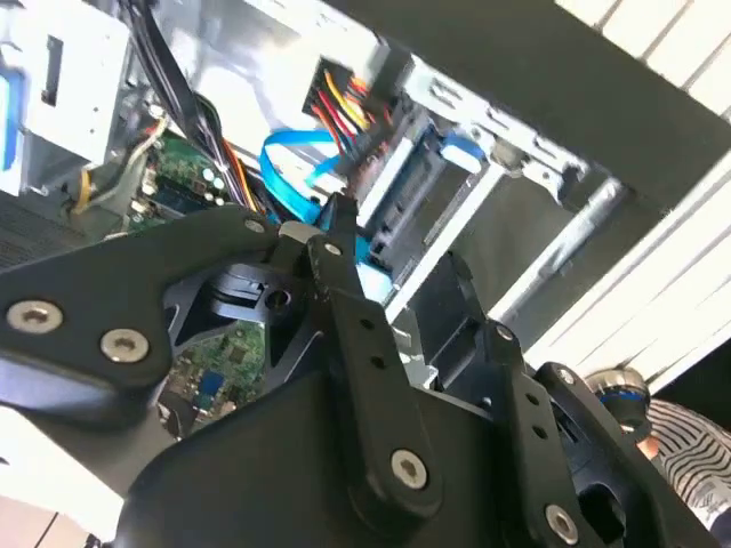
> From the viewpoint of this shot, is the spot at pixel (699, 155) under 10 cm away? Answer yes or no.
No.
